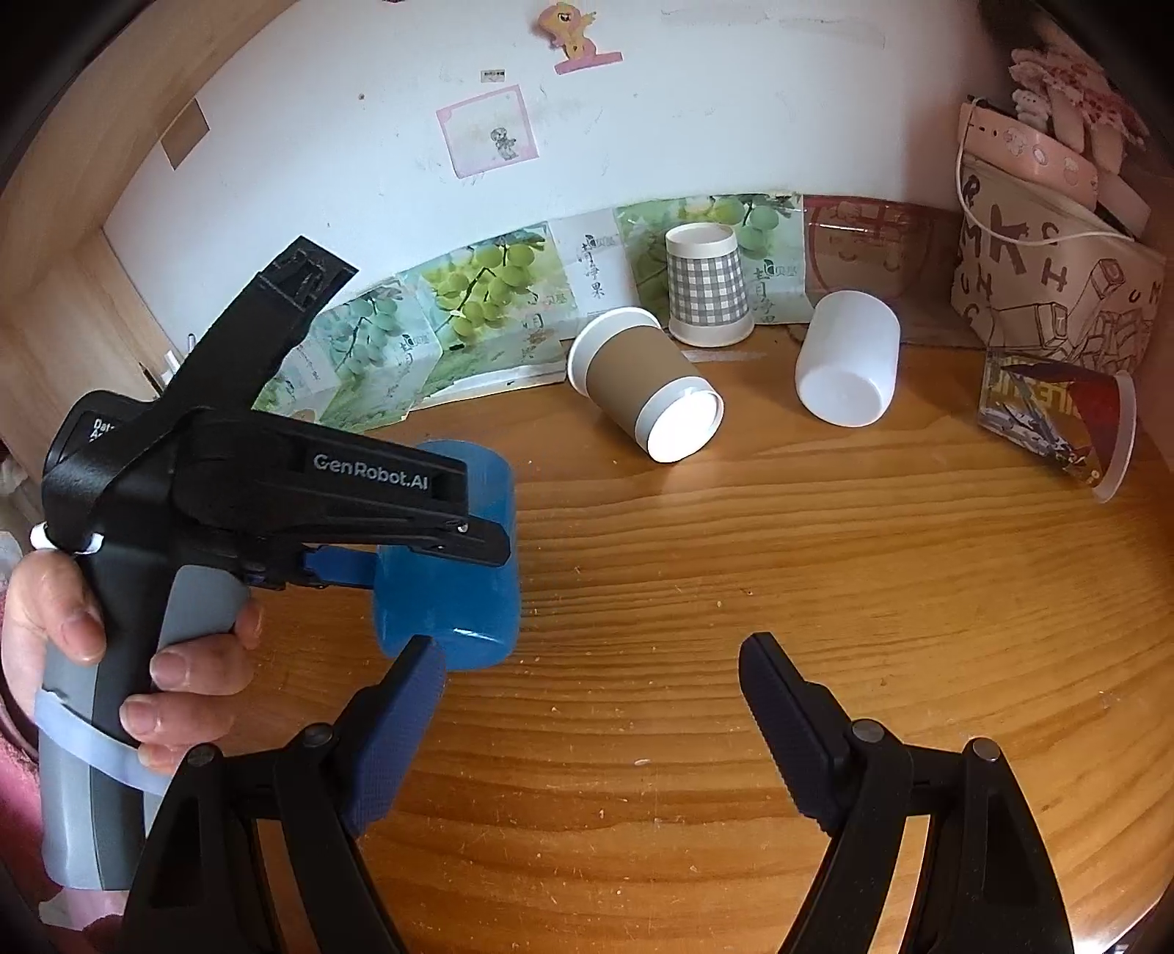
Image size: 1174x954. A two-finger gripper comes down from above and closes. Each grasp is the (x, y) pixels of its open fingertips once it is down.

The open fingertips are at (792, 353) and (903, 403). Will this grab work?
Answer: Yes

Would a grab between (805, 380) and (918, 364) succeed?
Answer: No

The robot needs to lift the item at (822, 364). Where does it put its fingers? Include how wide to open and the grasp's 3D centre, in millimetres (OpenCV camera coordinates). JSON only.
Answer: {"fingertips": [[790, 347], [911, 379]], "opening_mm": 85, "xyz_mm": [166, -101, 248]}

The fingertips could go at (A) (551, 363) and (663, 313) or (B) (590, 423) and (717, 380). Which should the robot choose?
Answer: B

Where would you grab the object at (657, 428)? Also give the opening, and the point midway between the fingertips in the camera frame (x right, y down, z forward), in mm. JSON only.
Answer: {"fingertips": [[588, 419], [700, 360]], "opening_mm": 80, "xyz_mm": [31, -77, 259]}

